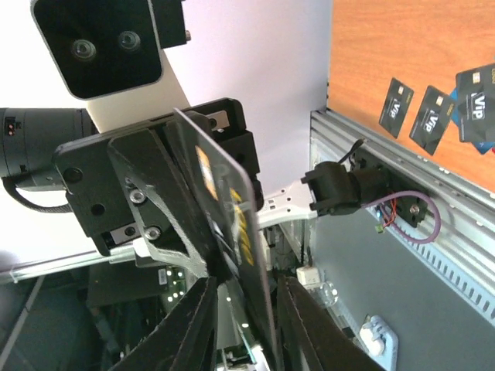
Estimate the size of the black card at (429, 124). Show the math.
True span ≈ 8.2 cm
Endpoints: (421, 146), (443, 92)
Span in pixels = √((443 - 421)² + (146 - 92)²) = 58 px
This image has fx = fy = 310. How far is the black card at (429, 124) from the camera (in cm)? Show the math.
Depth = focal length · true span / span in pixels = 310 · 8.2 / 58 = 43.8 cm
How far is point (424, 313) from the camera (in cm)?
51.0
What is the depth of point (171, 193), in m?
0.110
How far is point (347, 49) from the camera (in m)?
0.587
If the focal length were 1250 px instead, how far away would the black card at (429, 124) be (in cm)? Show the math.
Depth = focal length · true span / span in pixels = 1250 · 8.2 / 58 = 176.7 cm
